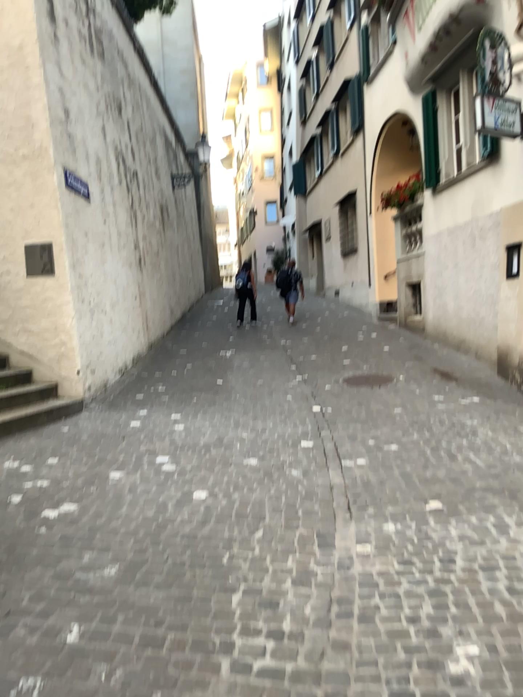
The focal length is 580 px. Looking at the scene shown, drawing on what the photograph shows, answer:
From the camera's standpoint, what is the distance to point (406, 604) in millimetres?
2336

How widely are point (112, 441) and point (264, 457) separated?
1302mm

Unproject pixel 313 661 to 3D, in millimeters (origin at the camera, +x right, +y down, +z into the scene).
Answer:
(185, 1120, 2021)

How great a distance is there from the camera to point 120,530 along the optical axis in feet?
10.1

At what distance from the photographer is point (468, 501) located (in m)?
3.34

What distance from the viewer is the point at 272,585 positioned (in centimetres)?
254

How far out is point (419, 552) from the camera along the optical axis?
2762 mm

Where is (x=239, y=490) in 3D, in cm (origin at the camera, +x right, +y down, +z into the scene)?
(-13, 95, 369)

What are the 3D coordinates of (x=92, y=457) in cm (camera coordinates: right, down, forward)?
(-125, 87, 431)

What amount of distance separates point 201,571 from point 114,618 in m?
0.48

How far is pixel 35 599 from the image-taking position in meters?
2.44

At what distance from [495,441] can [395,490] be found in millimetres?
1254

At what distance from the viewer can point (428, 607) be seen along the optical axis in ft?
7.57

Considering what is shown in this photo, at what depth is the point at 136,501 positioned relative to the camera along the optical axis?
349 centimetres

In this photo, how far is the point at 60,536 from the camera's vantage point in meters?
3.03

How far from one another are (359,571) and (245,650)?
2.41ft
